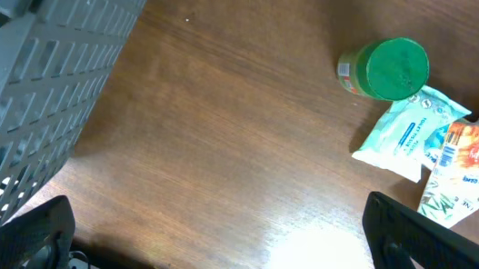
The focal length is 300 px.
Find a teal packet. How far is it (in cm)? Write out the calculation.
Position in the image: (416, 114)
Endpoints: (384, 168), (441, 93)
Apparent size = sqrt((441 - 384)**2 + (168 - 93)**2) = 94 px
Physical size ~ 11.4 cm
Depth = focal length * physical size / apparent size = 300 * 11.4 / 94 = 36.4 cm
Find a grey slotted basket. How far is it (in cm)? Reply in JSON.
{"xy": [39, 69], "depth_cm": 17.5}
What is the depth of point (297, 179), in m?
0.406
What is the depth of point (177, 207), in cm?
41.2
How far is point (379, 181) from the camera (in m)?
0.406
